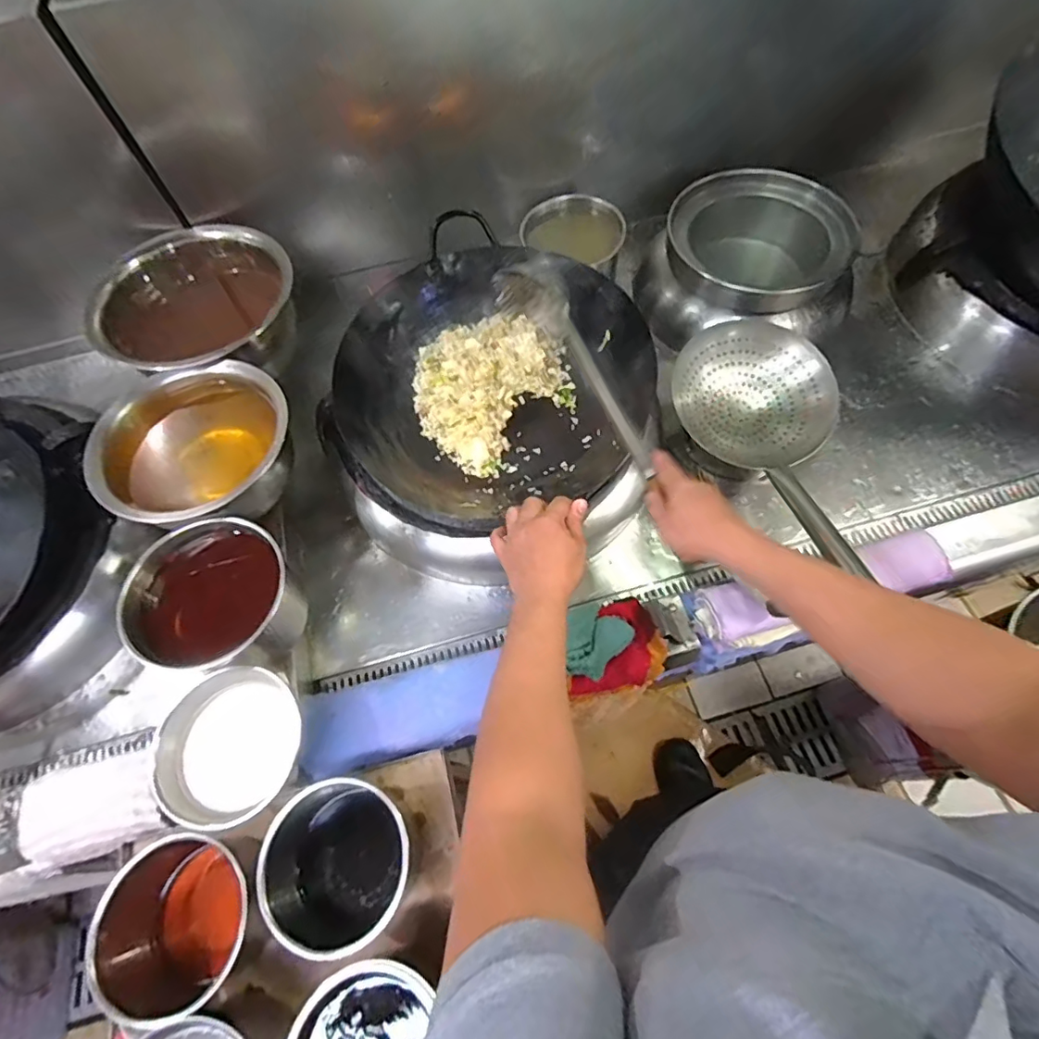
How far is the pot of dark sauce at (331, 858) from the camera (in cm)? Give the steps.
Opposite edges: (331, 778), (331, 961)
Physical size: about 20.6 cm
Apparent size = 961 - 778 = 183 px
Focal length: about 530 px
Distance from the camera = focal length * physical size / apparent size = 530 * 20.6 / 183 = 59.7 cm
